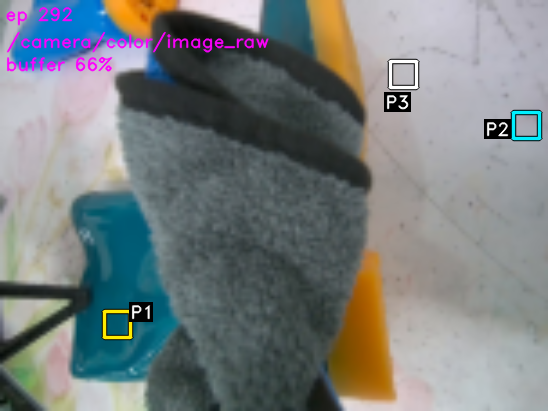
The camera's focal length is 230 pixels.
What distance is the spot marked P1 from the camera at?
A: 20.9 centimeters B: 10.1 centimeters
A
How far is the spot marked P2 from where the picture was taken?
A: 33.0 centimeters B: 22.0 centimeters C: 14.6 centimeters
C
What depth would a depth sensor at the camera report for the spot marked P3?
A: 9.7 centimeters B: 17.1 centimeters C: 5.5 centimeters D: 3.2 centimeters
B
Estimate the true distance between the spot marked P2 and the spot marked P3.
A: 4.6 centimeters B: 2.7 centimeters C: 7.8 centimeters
C
